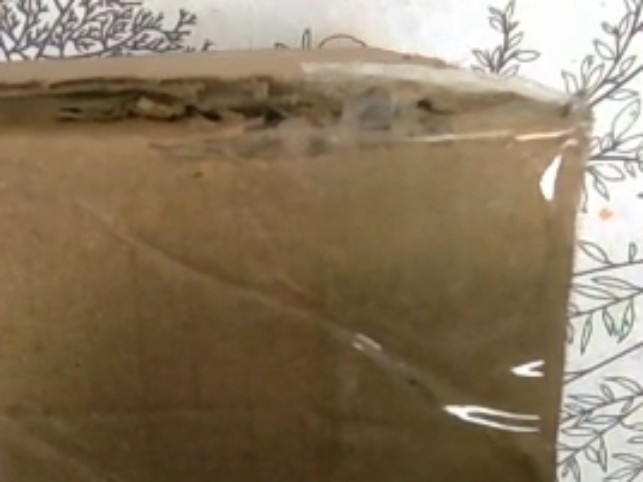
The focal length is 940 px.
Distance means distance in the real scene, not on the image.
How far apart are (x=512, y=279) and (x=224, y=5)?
0.096 meters

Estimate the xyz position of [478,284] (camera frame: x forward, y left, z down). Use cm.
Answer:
(7.5, -1.2, 0.4)

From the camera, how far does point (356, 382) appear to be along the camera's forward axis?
0.074m

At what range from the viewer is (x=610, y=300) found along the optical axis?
174mm

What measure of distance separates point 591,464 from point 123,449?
0.424 feet

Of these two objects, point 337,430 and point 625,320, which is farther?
point 625,320

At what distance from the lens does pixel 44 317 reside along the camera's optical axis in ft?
0.233

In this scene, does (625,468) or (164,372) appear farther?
(625,468)

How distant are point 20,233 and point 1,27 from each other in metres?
0.095

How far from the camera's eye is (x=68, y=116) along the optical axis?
70 mm

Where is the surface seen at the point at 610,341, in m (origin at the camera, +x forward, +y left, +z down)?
(0.176, -0.053, 0.019)

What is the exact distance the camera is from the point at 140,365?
0.237 feet

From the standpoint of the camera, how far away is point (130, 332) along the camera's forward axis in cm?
7.1

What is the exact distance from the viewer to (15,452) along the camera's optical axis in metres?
0.074

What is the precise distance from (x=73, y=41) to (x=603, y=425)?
0.118 metres

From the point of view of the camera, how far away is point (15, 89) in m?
0.070

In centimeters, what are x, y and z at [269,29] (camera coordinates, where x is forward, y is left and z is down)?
(15.8, 0.9, -3.4)

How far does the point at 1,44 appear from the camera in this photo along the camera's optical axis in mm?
155

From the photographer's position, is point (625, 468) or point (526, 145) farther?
point (625, 468)

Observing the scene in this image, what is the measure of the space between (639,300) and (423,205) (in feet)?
0.375

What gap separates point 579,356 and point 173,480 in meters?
0.117
